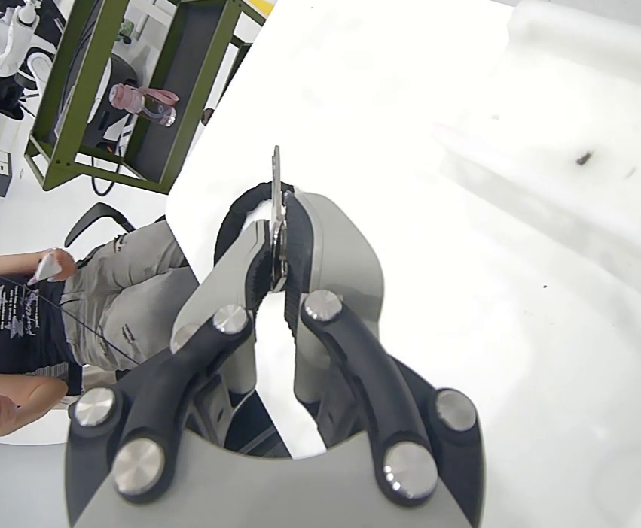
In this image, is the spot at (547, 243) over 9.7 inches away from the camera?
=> yes
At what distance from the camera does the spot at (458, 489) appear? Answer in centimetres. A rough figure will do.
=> The depth is 7 centimetres.
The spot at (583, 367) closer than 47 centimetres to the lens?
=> yes
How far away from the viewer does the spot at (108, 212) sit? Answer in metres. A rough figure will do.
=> About 1.01 metres from the camera.
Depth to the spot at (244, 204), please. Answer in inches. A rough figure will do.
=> Maybe 23 inches.
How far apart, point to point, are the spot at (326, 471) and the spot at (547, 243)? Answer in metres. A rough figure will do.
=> Just about 0.37 metres.
